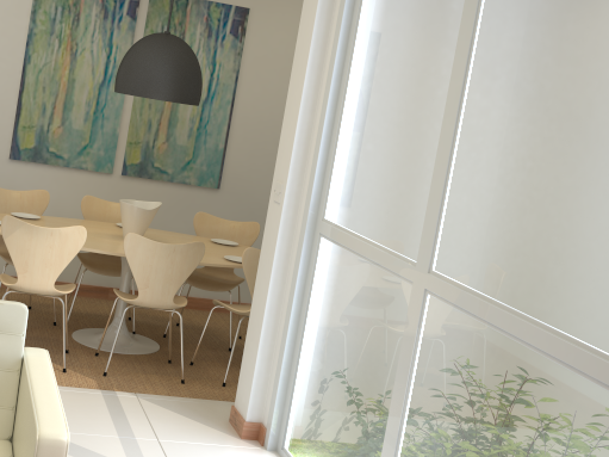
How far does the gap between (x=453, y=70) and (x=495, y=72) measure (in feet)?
1.05

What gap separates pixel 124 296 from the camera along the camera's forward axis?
666cm

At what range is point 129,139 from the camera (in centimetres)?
841

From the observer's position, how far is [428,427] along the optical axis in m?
4.11

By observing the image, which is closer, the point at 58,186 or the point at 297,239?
the point at 297,239

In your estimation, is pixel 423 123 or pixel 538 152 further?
pixel 423 123

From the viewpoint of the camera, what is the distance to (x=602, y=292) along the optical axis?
3.19 m

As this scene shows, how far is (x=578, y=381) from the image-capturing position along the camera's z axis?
3245 millimetres

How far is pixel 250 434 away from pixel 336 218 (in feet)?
4.38

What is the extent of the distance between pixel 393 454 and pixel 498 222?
3.68ft

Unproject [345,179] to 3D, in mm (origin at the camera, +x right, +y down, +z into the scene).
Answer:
(198, -243, 5253)

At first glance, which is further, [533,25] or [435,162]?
[435,162]

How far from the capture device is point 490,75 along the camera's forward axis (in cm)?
398

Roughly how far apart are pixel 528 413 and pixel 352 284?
163 cm

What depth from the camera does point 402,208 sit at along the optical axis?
4.57 m

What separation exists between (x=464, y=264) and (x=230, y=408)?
266 cm

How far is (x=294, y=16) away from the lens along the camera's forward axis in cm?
868

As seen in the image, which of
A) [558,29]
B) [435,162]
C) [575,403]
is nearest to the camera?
[575,403]

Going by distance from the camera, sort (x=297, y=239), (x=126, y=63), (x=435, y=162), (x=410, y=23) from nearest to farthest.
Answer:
(x=435, y=162)
(x=410, y=23)
(x=297, y=239)
(x=126, y=63)

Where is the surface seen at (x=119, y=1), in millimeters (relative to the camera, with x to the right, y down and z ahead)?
(-1461, -1794, 8203)

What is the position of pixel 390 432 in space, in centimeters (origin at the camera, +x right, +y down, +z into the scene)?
(34, 83, 439)

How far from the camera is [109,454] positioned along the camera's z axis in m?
5.15

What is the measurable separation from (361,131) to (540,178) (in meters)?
1.66
